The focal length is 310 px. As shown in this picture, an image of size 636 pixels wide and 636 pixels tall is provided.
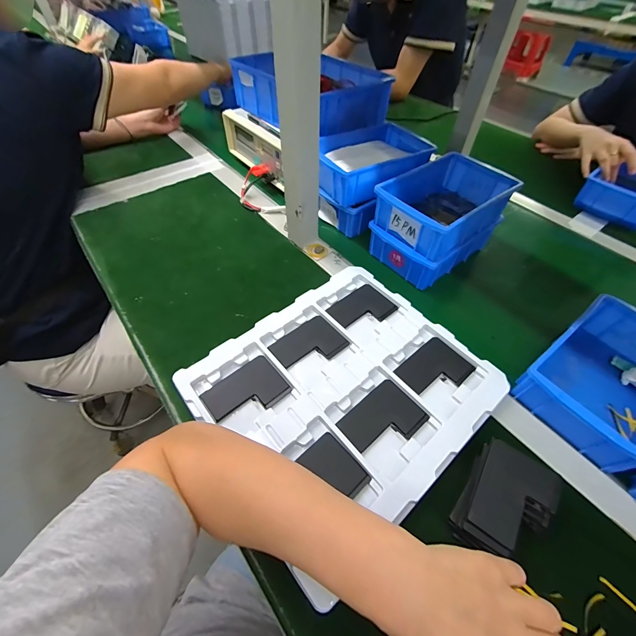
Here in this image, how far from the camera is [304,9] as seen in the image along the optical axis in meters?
0.319

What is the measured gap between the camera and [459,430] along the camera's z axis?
34.5 cm

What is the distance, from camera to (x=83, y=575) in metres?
0.166

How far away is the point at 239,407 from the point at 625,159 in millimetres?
886

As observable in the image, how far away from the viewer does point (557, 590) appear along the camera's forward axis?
276 mm

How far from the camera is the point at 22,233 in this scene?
0.554m

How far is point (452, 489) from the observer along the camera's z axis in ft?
1.066

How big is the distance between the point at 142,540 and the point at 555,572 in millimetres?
355

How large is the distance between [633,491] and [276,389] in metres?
0.398

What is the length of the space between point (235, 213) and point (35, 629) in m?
0.593

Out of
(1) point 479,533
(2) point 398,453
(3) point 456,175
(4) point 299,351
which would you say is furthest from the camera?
(3) point 456,175

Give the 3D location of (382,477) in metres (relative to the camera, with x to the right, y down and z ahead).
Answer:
(0.066, 0.164, 0.316)

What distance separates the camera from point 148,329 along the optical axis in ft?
1.457

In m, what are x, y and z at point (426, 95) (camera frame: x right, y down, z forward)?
(0.371, -0.760, 1.046)

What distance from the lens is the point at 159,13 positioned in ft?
5.428

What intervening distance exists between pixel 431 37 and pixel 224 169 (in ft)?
2.568

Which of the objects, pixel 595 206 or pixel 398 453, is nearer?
pixel 398 453

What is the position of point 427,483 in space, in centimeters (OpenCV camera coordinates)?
(11.1, 16.7, 31.0)

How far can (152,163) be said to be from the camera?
2.432 feet

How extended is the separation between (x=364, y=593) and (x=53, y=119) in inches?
29.85

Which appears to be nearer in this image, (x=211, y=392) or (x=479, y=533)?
(x=479, y=533)

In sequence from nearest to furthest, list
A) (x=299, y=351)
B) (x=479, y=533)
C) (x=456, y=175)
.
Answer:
(x=479, y=533)
(x=299, y=351)
(x=456, y=175)

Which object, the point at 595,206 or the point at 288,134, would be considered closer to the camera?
the point at 288,134
